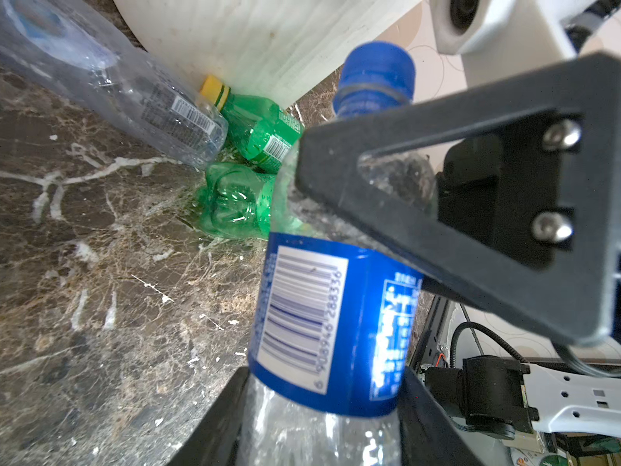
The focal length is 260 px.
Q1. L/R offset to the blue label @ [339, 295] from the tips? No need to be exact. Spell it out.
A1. Right: five millimetres.

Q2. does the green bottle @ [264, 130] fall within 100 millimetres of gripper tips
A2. No.

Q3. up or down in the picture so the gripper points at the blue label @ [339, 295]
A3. Up.

